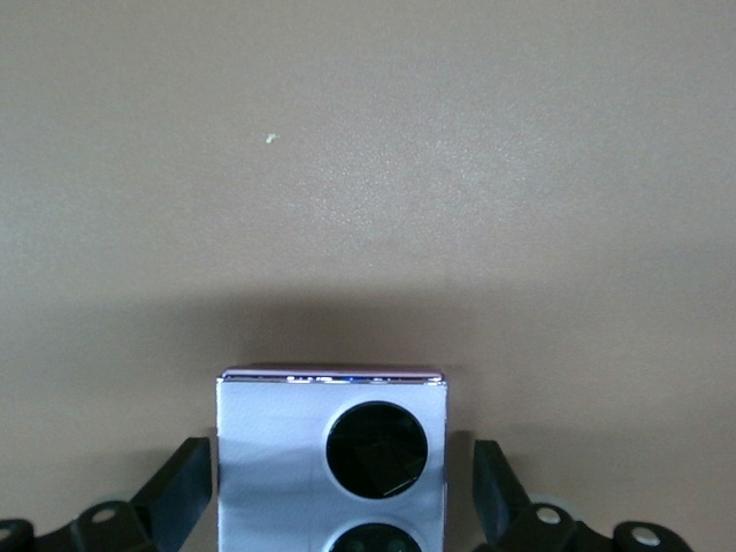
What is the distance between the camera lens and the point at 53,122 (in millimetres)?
149

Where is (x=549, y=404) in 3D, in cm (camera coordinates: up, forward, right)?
(-4.3, 15.6, 6.3)

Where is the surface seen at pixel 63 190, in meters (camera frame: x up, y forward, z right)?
(0.031, 0.150, -0.105)

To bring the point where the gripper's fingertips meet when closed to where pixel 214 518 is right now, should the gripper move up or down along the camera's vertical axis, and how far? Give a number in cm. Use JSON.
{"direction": "down", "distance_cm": 2.4}

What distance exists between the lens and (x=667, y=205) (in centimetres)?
15.2

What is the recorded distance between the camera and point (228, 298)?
0.153m

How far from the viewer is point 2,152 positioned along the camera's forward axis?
149 mm

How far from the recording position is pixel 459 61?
0.149 m

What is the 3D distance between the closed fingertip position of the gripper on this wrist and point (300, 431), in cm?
3.0

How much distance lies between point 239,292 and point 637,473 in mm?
154

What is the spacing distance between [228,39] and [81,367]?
0.123 m

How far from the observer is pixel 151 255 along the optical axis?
15.2cm

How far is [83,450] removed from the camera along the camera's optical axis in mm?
156

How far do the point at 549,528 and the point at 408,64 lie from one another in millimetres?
140

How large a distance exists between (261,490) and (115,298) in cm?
8.2

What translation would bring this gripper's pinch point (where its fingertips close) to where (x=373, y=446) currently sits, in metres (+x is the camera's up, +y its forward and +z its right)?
(0.010, -0.023, 0.011)

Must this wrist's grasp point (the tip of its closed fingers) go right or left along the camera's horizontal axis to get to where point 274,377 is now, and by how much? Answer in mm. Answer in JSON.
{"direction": "left", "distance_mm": 21}

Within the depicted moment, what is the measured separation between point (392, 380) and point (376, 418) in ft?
0.042

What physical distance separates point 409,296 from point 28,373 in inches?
5.34

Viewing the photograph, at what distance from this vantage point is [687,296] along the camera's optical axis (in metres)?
0.154

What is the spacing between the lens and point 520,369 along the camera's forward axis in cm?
15.6

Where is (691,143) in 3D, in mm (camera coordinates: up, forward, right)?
(47, 151, 110)
